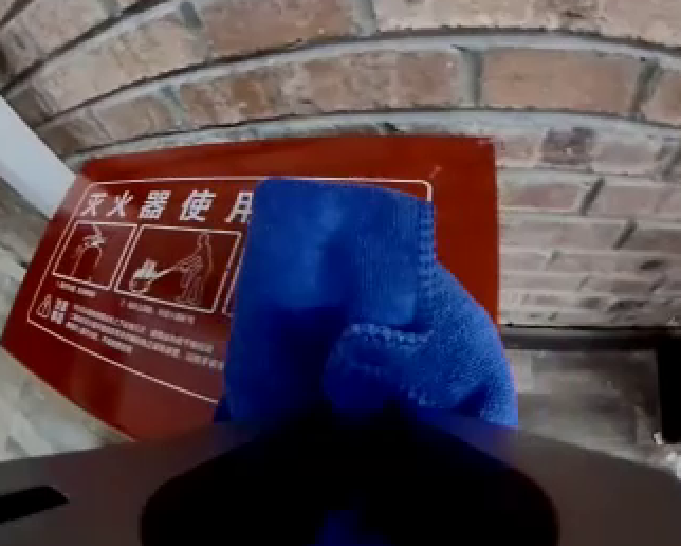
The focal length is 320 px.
**What distance separates pixel column 369, row 316 from the camera?**
about 0.108 m

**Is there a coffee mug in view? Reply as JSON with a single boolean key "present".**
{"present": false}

**Find the distance between pixel column 136, row 384 and the camera.**
about 0.151 m

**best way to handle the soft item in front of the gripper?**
Pinch the folded fabric gently

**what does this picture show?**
A folded blue cloth is in front of a gripper, with a red box bearing white Chinese text and pictograms behind it, next to a brick wall.

**Is pixel column 449, row 7 nearer the camera than pixel column 100, row 17, or is it the reverse?**
pixel column 449, row 7

**Depth of pixel column 601, row 136 minus depth of the cloth located at column 345, row 301?**
about 0.074 m

